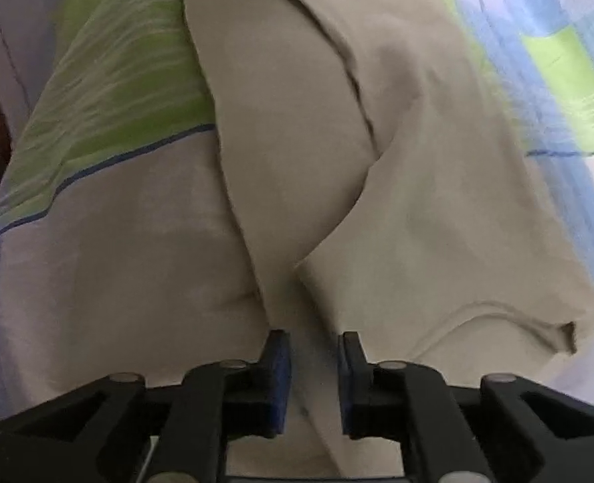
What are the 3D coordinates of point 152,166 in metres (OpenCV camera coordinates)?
(-0.050, -0.026, 0.167)

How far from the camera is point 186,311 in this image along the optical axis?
0.16 meters

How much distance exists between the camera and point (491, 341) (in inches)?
7.71

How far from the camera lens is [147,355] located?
15.2 centimetres

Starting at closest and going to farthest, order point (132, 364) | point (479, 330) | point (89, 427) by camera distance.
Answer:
point (89, 427), point (132, 364), point (479, 330)

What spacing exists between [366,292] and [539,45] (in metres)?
0.47

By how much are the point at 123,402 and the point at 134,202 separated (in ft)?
0.32

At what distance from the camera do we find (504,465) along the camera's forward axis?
0.231 ft

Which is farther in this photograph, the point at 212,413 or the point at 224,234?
the point at 224,234

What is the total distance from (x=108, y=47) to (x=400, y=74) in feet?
0.40

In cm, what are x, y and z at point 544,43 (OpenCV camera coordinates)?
(28.2, -22.7, 49.0)

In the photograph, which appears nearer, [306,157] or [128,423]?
[128,423]

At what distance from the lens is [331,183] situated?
168 mm

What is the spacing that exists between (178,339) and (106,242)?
41 millimetres

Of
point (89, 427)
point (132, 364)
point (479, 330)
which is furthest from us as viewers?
point (479, 330)

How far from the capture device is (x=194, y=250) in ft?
0.53

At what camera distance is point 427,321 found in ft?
0.58

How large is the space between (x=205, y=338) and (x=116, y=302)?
1.27 inches

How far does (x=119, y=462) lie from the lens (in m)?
0.07

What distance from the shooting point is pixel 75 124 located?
0.17 m

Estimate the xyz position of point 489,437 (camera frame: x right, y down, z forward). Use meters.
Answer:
(0.033, 0.035, 0.078)

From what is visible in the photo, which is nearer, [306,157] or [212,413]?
[212,413]

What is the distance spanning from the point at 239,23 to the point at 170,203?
0.08 metres
